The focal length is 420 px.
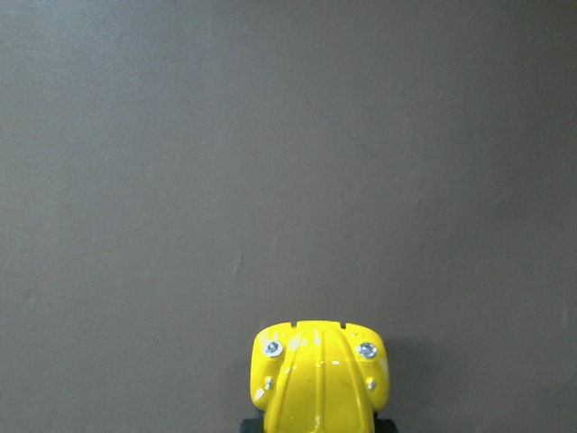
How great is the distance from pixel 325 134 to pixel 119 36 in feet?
0.393

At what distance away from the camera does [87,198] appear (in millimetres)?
206

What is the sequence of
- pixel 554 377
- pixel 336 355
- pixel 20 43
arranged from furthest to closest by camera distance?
pixel 20 43
pixel 554 377
pixel 336 355

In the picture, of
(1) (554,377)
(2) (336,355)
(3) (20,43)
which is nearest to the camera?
(2) (336,355)

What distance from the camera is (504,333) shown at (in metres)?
0.193

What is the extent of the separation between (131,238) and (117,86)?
0.079 metres

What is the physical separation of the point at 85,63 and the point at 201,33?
62mm

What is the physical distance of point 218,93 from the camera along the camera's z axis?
214 millimetres

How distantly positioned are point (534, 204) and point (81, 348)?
0.740ft

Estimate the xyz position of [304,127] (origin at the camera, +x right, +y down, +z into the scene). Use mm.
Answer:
(8, -46, 210)

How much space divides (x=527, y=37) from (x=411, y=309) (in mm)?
154

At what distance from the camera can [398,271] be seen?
0.198 meters

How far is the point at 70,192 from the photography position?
0.206 m

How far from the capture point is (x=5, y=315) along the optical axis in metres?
0.197

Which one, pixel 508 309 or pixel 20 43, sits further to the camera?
pixel 20 43

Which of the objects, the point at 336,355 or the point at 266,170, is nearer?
the point at 336,355

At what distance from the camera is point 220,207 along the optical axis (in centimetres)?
20.4

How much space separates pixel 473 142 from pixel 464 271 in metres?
0.065

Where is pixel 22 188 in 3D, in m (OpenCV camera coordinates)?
(-0.132, -0.015, 0.207)

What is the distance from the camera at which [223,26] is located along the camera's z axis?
22.0 centimetres

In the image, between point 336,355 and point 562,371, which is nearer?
point 336,355

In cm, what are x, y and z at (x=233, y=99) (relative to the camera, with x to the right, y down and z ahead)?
(-2.8, -6.1, 21.3)

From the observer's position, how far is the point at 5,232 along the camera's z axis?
0.204 meters
